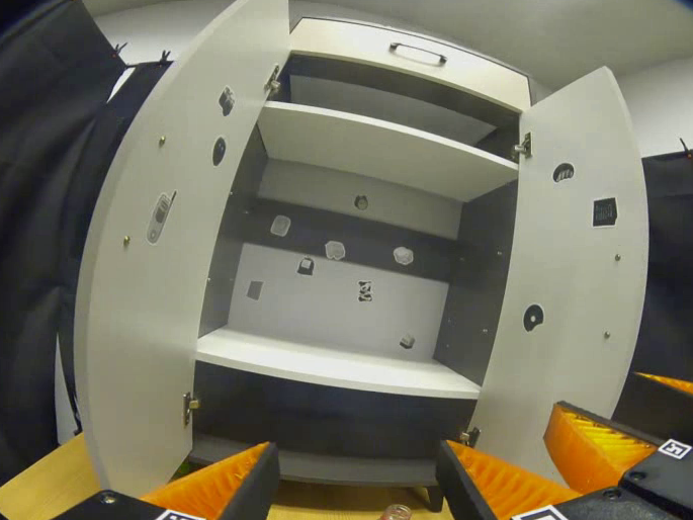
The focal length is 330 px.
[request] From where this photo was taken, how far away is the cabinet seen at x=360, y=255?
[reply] 29.8 inches
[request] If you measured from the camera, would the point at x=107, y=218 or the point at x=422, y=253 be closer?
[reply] the point at x=107, y=218
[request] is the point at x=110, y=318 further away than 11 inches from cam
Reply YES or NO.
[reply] NO
